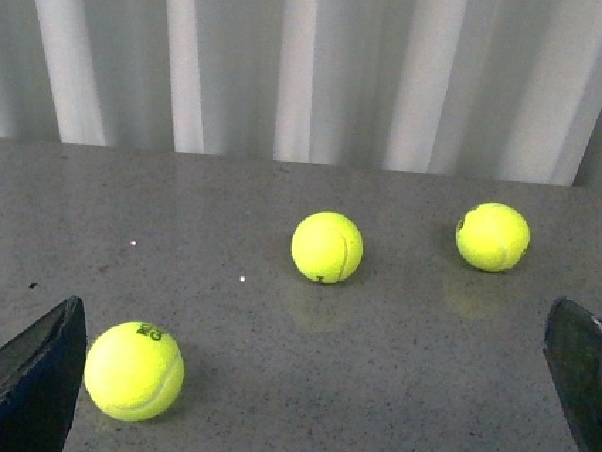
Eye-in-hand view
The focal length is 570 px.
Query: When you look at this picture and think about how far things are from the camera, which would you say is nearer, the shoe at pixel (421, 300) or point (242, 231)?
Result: Not in view.
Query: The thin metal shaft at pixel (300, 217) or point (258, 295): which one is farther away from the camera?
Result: Not in view.
